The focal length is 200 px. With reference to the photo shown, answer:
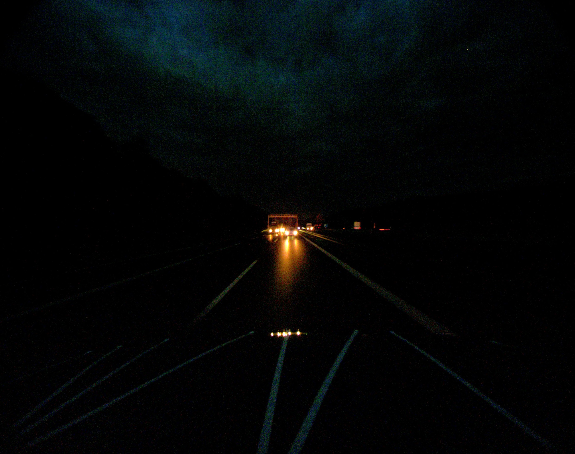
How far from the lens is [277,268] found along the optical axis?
26.8ft

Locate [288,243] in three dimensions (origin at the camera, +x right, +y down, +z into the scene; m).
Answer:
(0.03, 1.41, 19.53)

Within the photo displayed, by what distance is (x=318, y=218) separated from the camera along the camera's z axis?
23.0 meters

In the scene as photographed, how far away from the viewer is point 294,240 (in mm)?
24635

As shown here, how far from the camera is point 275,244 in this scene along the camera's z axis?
63.8ft

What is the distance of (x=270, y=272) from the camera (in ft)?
24.7

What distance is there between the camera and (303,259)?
33.4 ft

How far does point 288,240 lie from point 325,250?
33.9 feet

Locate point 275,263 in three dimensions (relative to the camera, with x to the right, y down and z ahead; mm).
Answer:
(-587, 1574, 9180)

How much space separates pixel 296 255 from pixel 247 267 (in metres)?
3.89

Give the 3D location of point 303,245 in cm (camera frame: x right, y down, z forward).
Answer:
(127, 140, 1774)

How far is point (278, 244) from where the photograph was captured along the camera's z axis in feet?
63.5

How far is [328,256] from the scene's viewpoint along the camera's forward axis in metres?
10.9

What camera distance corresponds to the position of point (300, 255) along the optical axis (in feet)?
38.9
